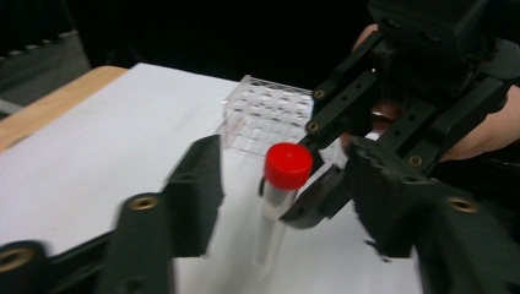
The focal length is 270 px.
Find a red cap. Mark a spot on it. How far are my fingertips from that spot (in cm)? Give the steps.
Where the fingertips would meet: at (282, 165), depth ≈ 11.4 cm
Red cap: at (287, 167), depth ≈ 11.7 cm
Ahead = object depth - fingertip depth = 11.7 - 11.4 = 0.3 cm
Right of the fingertips ≈ 0.2 cm
Down from the fingertips ≈ 0.1 cm
Distance = √(ahead² + right² + down²) = √(0.3² + 0.2² + 0.1²) = 0.4 cm
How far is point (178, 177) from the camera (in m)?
0.078
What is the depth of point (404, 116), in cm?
13.4
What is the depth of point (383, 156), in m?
0.087
